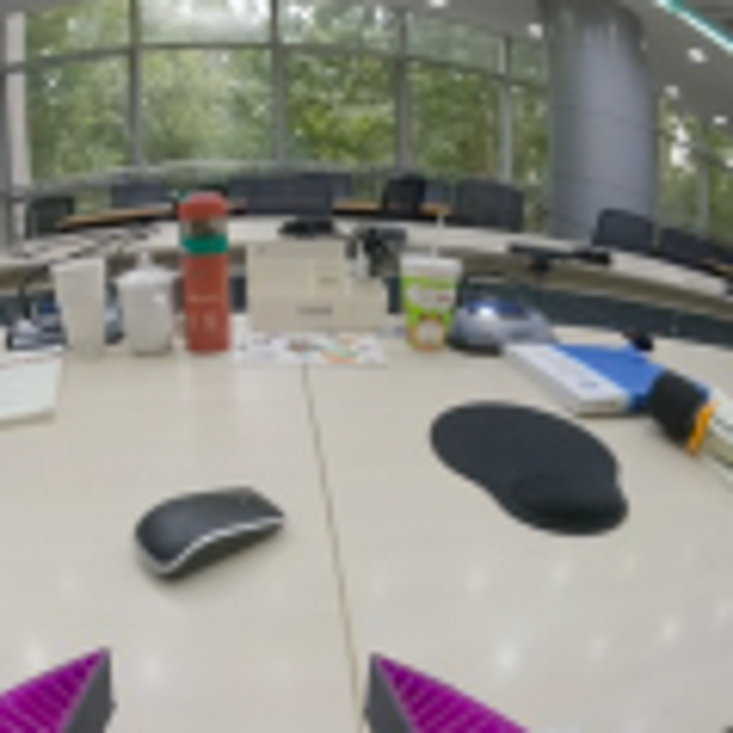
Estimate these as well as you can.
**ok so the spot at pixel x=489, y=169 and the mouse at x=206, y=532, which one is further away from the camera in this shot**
The spot at pixel x=489, y=169.

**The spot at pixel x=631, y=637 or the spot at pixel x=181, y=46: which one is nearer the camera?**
The spot at pixel x=631, y=637.

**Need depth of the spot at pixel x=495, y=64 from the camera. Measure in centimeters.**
525.6 cm.

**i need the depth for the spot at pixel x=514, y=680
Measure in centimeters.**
26.9 cm.

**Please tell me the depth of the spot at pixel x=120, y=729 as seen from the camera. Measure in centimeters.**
20.6 cm.

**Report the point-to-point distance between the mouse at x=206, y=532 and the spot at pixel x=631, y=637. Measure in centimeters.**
30.7 cm.

